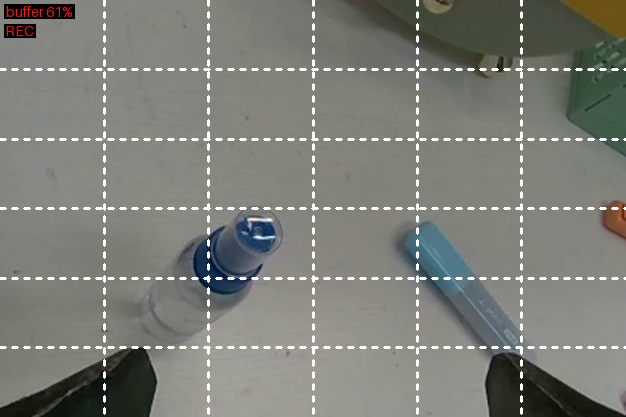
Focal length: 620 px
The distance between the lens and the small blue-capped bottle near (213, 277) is 222 mm.
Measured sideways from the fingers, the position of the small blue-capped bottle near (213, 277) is 40 mm to the left.
